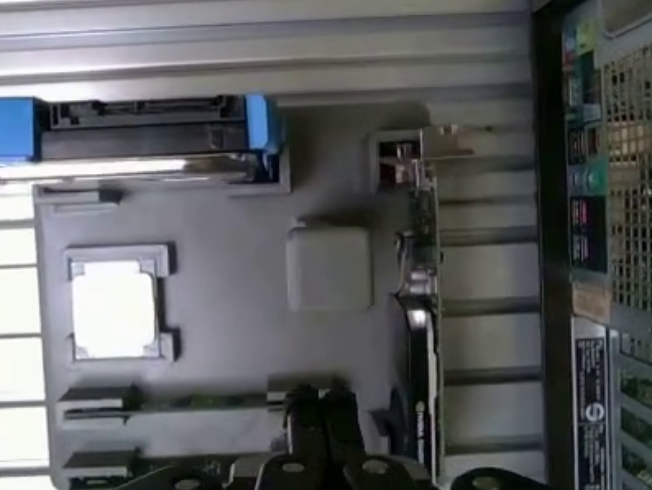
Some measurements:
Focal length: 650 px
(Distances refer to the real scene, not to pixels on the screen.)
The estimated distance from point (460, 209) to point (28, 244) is 0.241 m.
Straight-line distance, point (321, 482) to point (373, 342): 0.249 m.
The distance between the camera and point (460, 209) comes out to 0.365 m.
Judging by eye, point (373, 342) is 0.355 m from the camera.
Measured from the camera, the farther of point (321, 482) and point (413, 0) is point (413, 0).
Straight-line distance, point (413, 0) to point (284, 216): 0.137 m.
